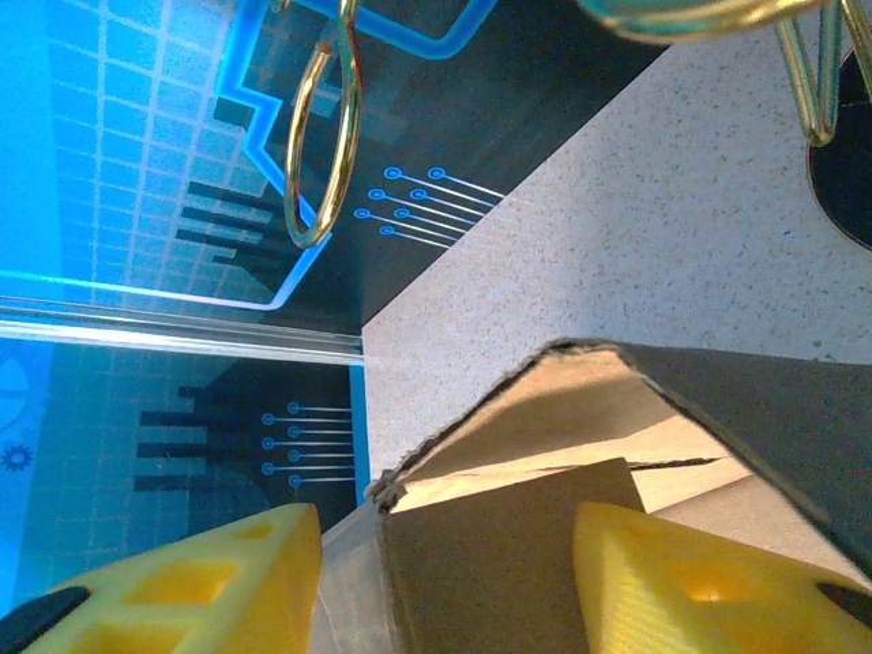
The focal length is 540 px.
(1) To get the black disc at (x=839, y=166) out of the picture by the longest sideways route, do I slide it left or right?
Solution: Left
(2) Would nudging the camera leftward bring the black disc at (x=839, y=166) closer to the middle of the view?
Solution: No
